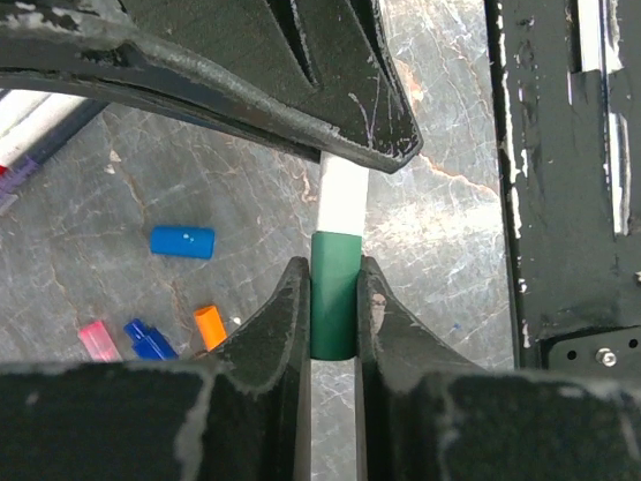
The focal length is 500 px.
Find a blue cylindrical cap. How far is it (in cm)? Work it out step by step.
Location: (176, 239)
Edge pixels: (150, 238), (213, 244)
Span in pixels = sqrt((213 - 150)^2 + (244 - 238)^2) = 63 px
True span: about 3.2 cm
Distance = focal length * true span / span in pixels = 500 * 3.2 / 63 = 25.4 cm
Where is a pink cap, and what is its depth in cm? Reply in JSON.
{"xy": [95, 336], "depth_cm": 26.3}
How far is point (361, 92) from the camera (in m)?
0.119
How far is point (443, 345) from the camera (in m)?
0.085
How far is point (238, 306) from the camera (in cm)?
27.9
